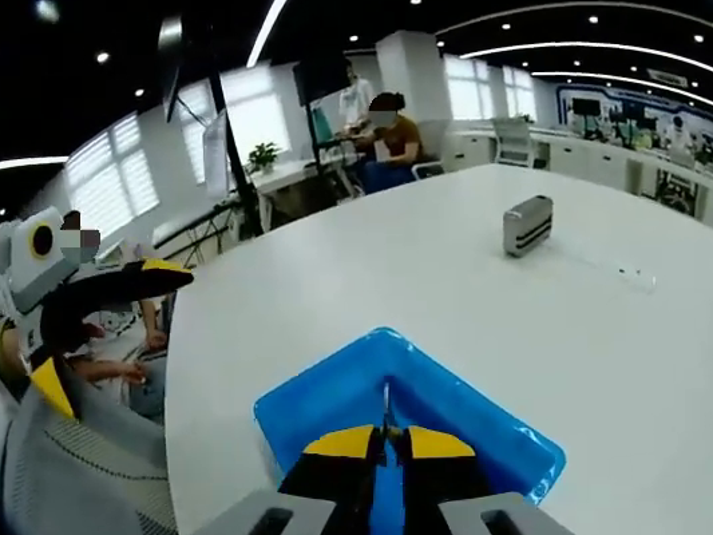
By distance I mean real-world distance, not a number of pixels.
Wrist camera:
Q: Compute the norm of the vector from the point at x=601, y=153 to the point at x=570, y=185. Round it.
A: Approx. 166 centimeters.
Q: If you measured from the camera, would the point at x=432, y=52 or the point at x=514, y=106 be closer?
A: The point at x=432, y=52.
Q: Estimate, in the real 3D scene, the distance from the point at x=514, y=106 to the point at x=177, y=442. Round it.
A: Approx. 684 centimeters.
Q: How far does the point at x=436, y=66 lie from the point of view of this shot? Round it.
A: Approx. 304 centimeters.
